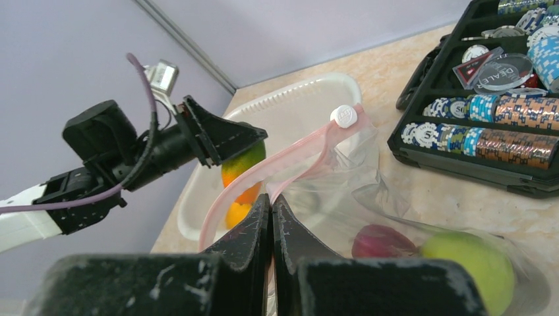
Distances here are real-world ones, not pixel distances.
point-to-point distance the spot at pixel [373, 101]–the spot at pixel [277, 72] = 43.2 centimeters
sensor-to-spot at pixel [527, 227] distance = 32.4 centimeters
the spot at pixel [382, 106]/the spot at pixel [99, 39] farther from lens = the spot at pixel [99, 39]
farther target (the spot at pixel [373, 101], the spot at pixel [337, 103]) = the spot at pixel [373, 101]
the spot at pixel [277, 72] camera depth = 92.9 centimeters
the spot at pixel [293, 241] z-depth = 8.5 centimeters
